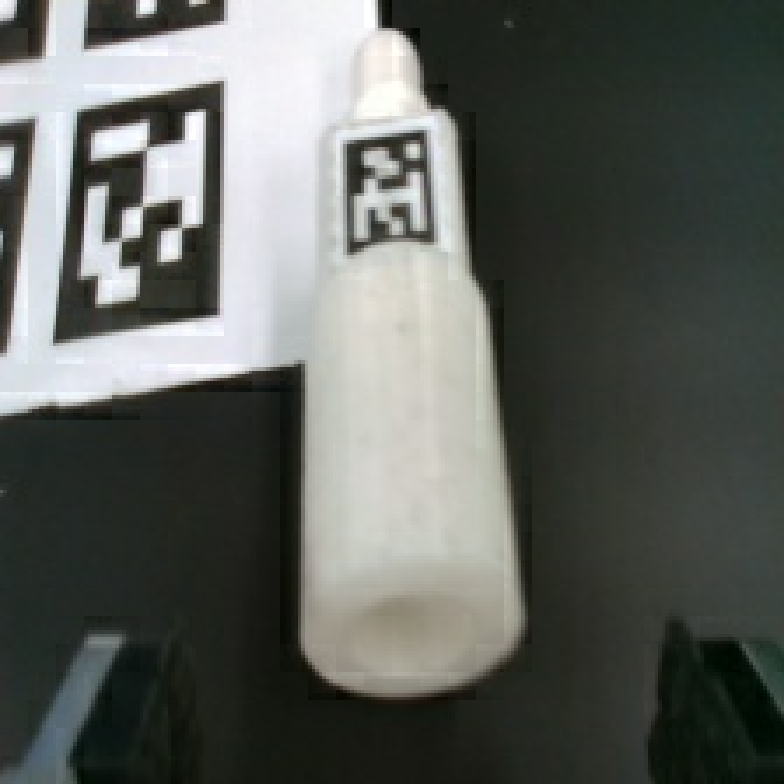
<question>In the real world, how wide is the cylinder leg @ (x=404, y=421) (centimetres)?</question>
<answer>~3.9 cm.</answer>
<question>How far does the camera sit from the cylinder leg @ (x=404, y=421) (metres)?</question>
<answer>~0.099 m.</answer>
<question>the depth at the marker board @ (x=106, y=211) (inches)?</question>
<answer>~6.6 in.</answer>
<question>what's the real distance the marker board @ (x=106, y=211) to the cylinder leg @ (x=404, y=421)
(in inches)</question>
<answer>~4.6 in.</answer>
